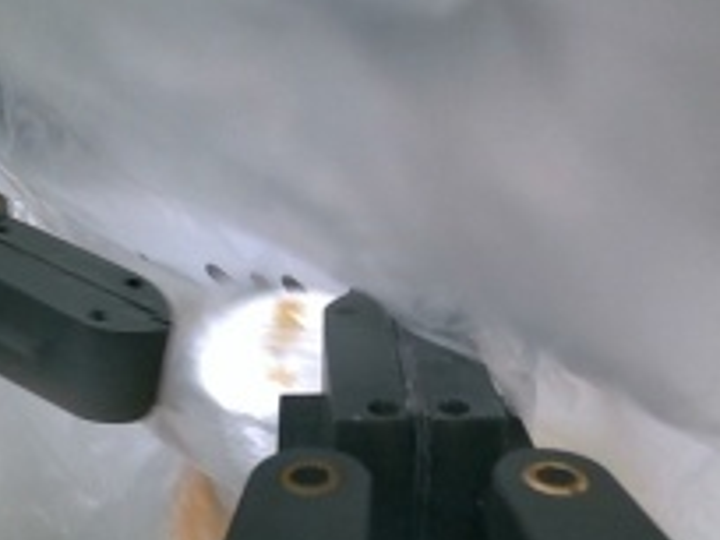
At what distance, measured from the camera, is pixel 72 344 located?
131mm

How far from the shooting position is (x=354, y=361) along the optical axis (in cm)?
9.0

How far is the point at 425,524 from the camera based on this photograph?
0.258ft

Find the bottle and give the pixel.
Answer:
(252, 351)

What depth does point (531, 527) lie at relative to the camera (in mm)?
62

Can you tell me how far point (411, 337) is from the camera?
96 mm

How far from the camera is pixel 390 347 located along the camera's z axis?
9.3 cm

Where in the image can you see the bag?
[661, 150]

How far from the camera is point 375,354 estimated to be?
0.298ft

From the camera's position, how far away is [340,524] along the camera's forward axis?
62 mm

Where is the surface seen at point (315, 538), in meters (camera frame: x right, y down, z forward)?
(-0.004, 0.021, 0.060)
